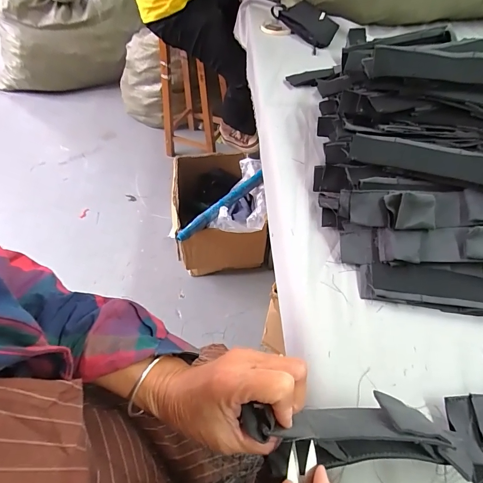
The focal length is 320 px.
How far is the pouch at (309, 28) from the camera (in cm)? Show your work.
Opposite edges: (273, 6), (328, 46)
Physical span ≈ 18.7 cm
Span in pixels = √((328 − 273)² + (46 − 6)²) = 68 px
Distance = focal length × physical span ÷ span in pixels = 320 × 18.7 ÷ 68 = 88.0 cm
